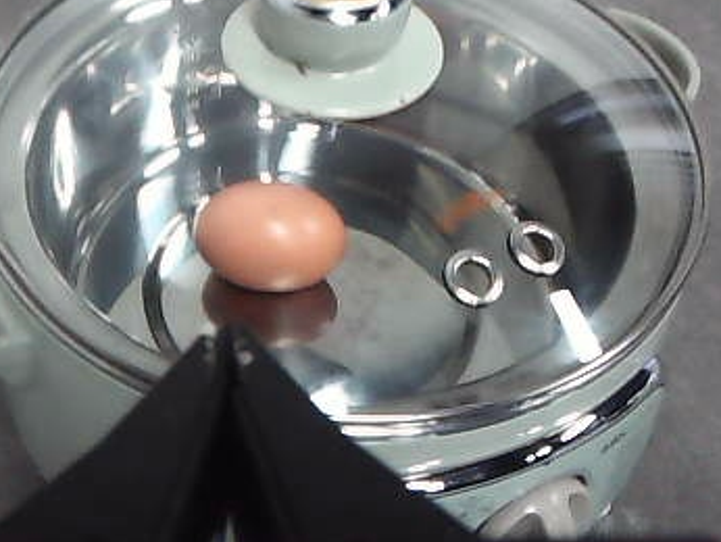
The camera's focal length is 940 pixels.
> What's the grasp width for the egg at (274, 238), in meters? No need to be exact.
0.04 meters.
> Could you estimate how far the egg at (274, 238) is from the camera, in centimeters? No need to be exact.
35 centimeters.
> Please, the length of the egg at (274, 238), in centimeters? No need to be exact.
6 centimeters.
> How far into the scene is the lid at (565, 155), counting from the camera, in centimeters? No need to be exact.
35 centimeters.
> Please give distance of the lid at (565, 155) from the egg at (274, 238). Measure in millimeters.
113 millimeters.
